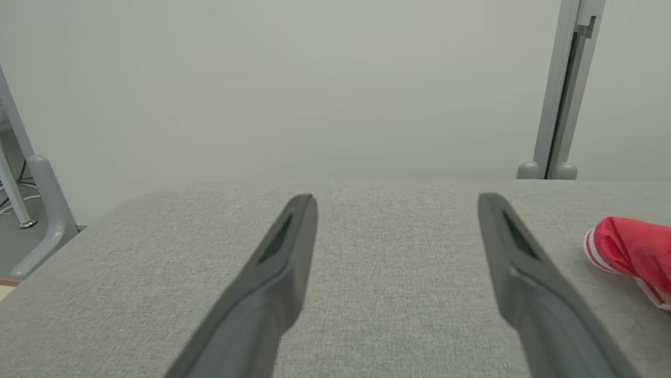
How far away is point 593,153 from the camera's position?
672 millimetres

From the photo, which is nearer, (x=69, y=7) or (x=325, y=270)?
(x=325, y=270)

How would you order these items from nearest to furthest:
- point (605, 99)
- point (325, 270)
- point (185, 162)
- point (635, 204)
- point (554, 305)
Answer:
1. point (554, 305)
2. point (325, 270)
3. point (635, 204)
4. point (605, 99)
5. point (185, 162)

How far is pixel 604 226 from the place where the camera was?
0.817ft

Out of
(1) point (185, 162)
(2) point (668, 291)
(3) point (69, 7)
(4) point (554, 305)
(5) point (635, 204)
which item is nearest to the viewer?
(4) point (554, 305)

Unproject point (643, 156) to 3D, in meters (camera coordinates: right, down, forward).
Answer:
(0.559, -0.059, 0.655)

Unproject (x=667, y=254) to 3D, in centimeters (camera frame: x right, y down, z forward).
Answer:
(18.6, 3.8, 20.0)

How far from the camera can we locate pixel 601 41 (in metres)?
0.580

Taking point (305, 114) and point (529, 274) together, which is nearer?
point (529, 274)

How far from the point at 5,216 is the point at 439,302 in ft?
4.243

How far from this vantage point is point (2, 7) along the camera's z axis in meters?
0.708

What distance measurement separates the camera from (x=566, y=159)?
0.688 metres

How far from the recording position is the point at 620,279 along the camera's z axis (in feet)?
0.817

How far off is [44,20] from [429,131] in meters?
0.655

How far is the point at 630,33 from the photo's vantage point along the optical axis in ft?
1.851

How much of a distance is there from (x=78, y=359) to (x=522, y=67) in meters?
0.656

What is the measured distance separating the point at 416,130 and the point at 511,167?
19.3cm

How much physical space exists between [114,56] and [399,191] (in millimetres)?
579

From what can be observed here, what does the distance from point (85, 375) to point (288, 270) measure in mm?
227

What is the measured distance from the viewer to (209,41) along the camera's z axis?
69.0 centimetres

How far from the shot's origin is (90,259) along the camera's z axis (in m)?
0.359

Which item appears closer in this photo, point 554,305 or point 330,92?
point 554,305

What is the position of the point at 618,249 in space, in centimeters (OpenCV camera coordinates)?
(18.3, 4.0, 23.7)
